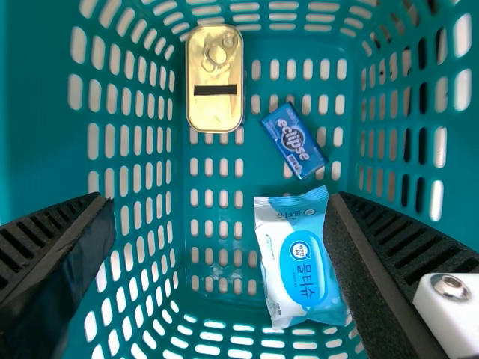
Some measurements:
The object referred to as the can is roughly 10.1 centimetres long.
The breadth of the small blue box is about 3.5 centimetres.
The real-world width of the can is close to 5.5 centimetres.
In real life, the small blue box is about 7.5 centimetres long.
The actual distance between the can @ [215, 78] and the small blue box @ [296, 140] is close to 10.3 centimetres.
